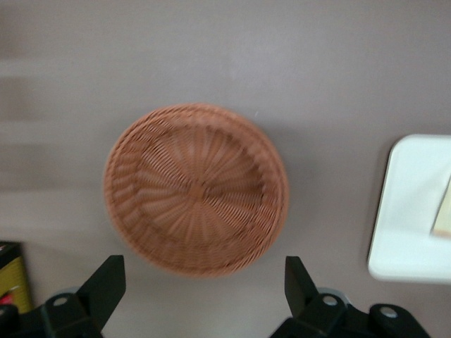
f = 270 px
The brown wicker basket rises 6.1 centimeters from the table.
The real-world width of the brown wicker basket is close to 29.0 centimeters.
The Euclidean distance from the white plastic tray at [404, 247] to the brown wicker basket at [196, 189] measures 39.4 centimeters.
